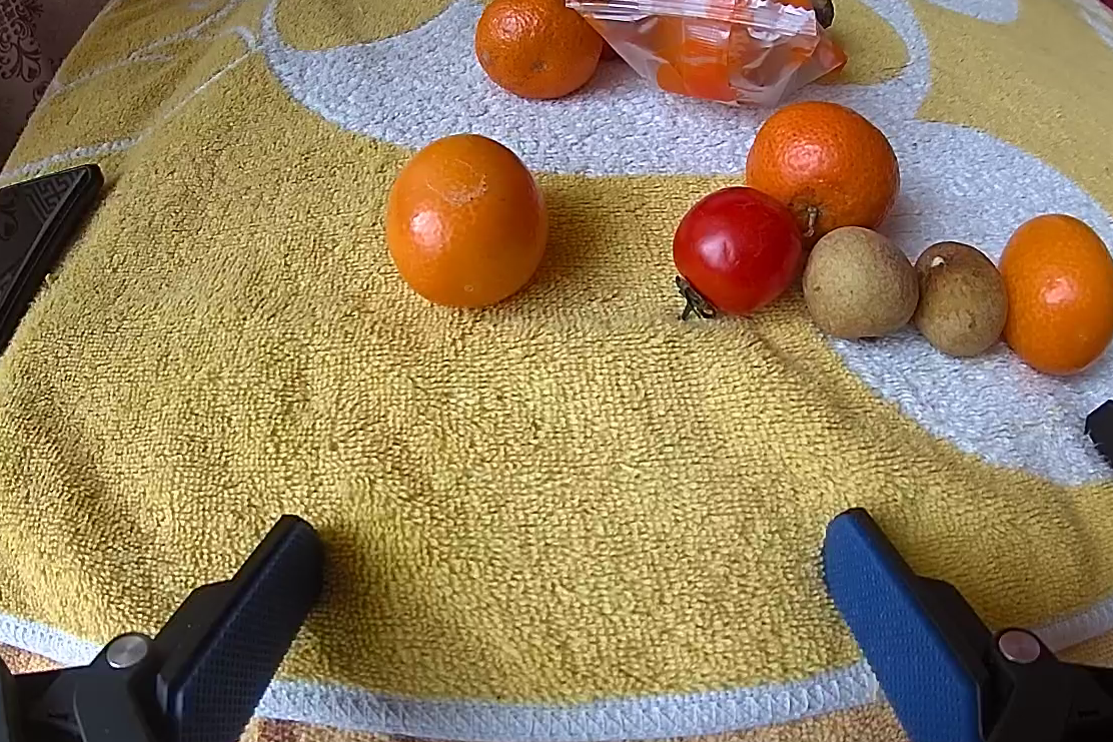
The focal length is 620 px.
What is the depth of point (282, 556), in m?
0.091
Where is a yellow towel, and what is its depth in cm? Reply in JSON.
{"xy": [569, 497], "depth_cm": 11.4}
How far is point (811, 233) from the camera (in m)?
0.136
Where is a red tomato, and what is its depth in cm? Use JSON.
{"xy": [736, 248], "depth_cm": 12.7}
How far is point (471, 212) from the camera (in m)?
0.123
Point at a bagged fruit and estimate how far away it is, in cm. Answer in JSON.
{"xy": [708, 22], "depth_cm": 14.6}
